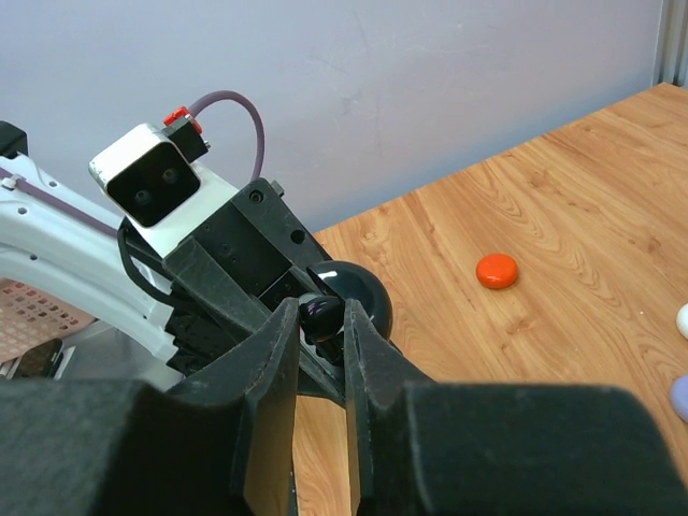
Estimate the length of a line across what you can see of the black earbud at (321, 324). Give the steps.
Real size ≈ 1.7 cm
Endpoints: (321, 295), (321, 341)
Size in pixels = 341 - 295 = 46 px
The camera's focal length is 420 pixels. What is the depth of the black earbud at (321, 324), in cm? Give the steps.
Distance = focal length · real size / size in pixels = 420 · 1.7 / 46 = 15.5 cm
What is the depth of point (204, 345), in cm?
36.4
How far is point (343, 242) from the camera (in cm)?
68.6
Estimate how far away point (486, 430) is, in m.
0.031
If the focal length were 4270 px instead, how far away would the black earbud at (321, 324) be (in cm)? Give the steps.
Distance = focal length · real size / size in pixels = 4270 · 1.7 / 46 = 157.8 cm
